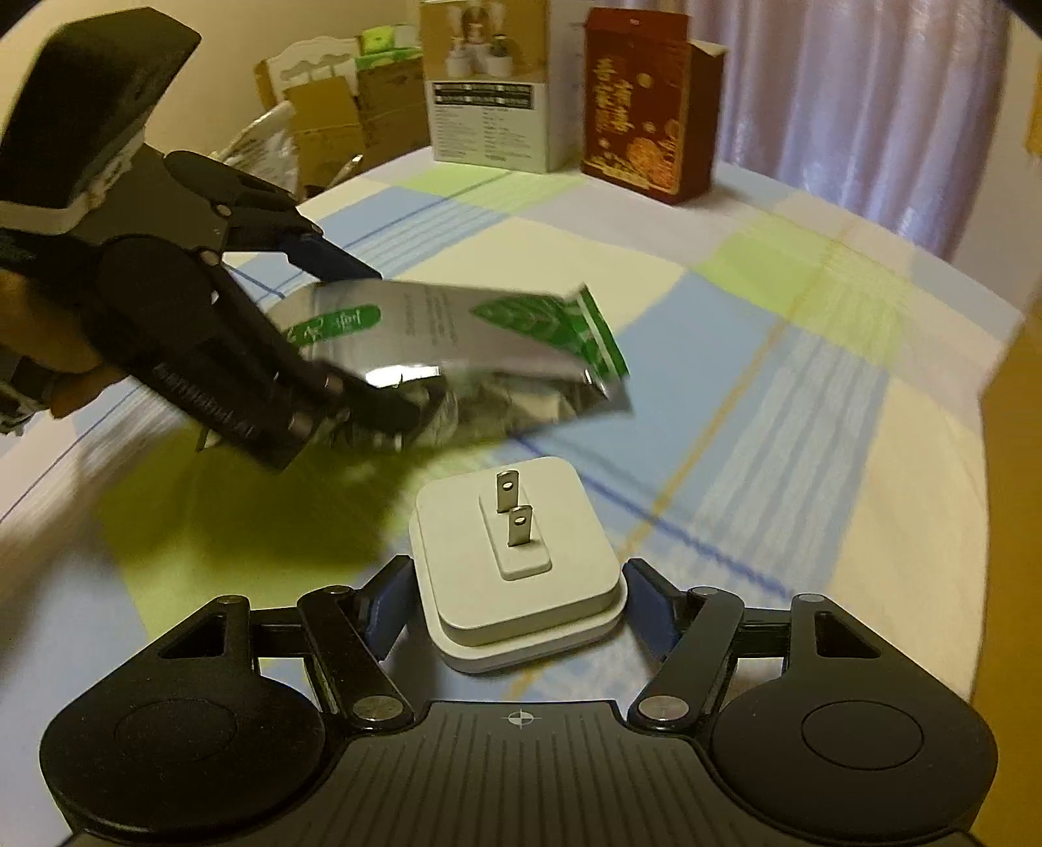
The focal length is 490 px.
Which is it for the white two-prong power adapter to reach the packet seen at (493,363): farther from the camera, or closer to it?
[A] farther [B] closer

A

The cardboard box seen at (652,83) is the goal: which vertical direction on screen gets the white two-prong power adapter there?
[A] down [B] up

B

From the camera's view, to reach the packet, which way must the cardboard box seen at (652,83) travel horizontally?
[A] left [B] right

A

is the white two-prong power adapter less than 30 mm across
[A] No [B] Yes

A

If the packet is your reference, is the cardboard box seen at (652,83) up or down in this image?
[A] up [B] down

A

